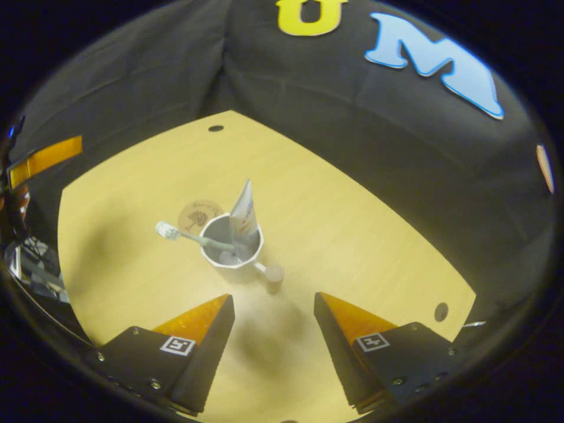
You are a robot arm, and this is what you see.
| pixel (406, 287) camera range | 28 centimeters |
| pixel (194, 207) z-depth | 35 centimeters |
| depth to pixel (143, 174) | 39 centimeters |
